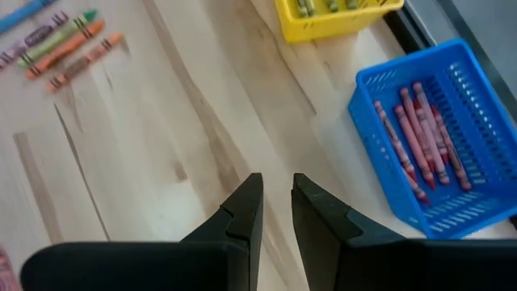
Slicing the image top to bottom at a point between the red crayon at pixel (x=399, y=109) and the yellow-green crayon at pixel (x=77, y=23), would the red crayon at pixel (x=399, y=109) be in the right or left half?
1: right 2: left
1
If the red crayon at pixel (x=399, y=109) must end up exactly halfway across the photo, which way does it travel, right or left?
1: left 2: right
1
